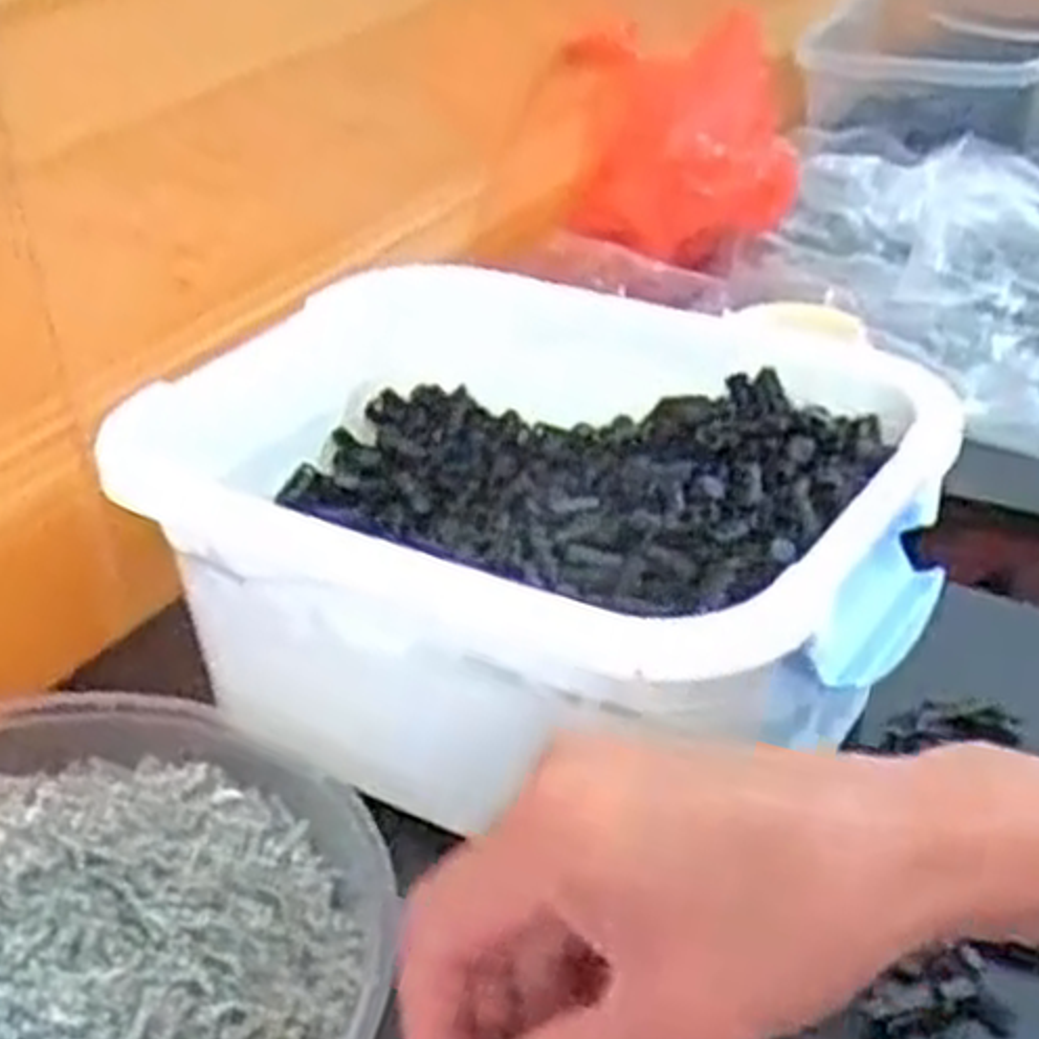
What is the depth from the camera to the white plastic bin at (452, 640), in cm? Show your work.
Edge pixels: (92, 445), (935, 608)
Physical size across the line of sight ≈ 29.7 cm
Apparent size = √((935 - 92)² + (608 - 445)²) = 859 px
Focal length ≈ 1560 px
Distance from the camera = focal length · physical size / apparent size = 1560 · 29.7 / 859 = 53.9 cm
